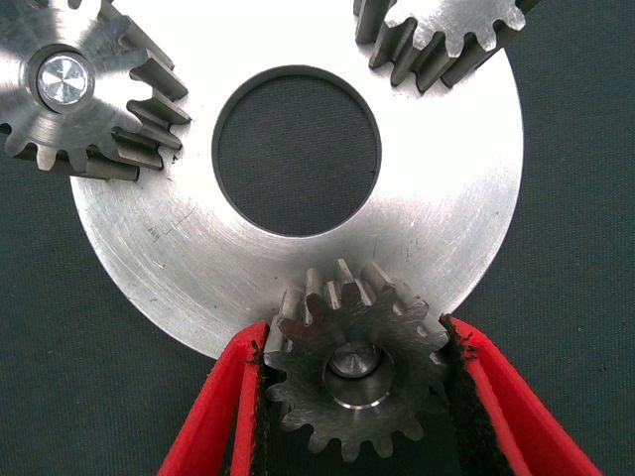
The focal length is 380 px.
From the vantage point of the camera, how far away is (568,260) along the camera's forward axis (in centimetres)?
12.1

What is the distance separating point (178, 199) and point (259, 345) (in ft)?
0.17

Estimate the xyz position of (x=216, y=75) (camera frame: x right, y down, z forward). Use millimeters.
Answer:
(-29, -48, 109)

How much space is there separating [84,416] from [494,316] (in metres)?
0.14

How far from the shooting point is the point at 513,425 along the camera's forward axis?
0.07m

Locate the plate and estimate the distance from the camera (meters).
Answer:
[465, 198], 0.114 meters

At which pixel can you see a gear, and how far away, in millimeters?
(355,372), 89 millimeters

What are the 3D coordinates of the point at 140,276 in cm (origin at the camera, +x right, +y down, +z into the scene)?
(-5.3, 0.9, 11.3)

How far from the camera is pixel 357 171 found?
0.12m

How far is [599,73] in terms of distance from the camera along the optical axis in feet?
0.38

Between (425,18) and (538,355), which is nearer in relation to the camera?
(425,18)

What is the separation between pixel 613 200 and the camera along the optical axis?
0.12m

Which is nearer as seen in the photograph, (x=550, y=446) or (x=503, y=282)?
(x=550, y=446)

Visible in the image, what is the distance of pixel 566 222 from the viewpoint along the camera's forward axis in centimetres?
11.9

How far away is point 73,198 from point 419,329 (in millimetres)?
108

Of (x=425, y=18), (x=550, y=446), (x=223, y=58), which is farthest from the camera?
(x=223, y=58)

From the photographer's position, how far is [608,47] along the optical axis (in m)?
0.12

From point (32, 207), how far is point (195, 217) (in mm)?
53

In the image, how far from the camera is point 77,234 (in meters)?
0.12
